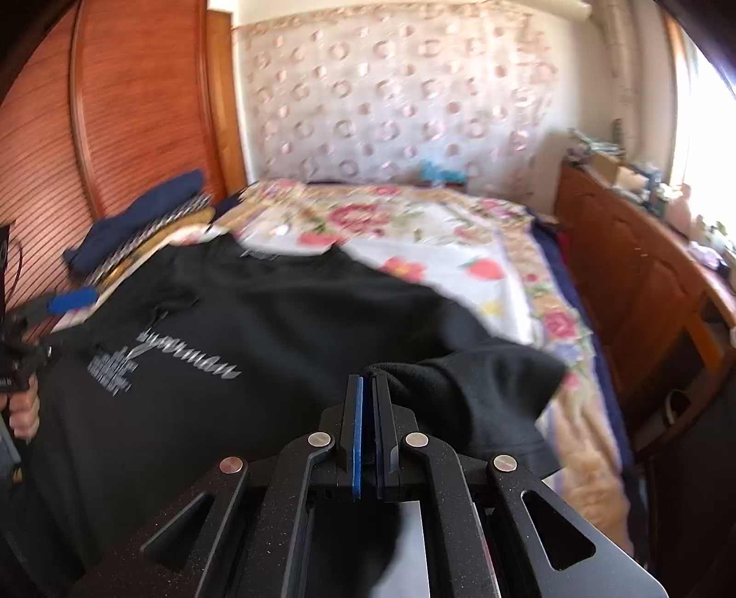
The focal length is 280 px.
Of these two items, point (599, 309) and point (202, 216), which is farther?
point (599, 309)

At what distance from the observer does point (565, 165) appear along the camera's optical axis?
4.701ft

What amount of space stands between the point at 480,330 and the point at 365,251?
211mm

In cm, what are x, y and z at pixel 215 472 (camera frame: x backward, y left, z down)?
(-6.3, 4.2, 4.4)

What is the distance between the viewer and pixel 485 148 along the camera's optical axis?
1.603 metres

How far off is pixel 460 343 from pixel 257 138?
8.052 ft

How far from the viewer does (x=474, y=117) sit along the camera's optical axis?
4.860 ft

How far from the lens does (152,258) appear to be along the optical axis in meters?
0.341

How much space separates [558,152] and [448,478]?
89.03 inches

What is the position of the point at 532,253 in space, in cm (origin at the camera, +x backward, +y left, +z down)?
(-88.0, -58.9, -22.0)

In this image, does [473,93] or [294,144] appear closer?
[473,93]

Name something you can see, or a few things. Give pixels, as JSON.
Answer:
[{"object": "slatted wooden headboard", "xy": [115, 115]}]

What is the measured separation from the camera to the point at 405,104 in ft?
5.082

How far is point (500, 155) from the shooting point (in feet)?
5.236

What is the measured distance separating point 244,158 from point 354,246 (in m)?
2.322

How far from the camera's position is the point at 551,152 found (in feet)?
4.793

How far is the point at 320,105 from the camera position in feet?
5.436

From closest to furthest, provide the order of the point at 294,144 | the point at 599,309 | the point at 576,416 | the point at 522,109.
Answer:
the point at 576,416
the point at 599,309
the point at 522,109
the point at 294,144
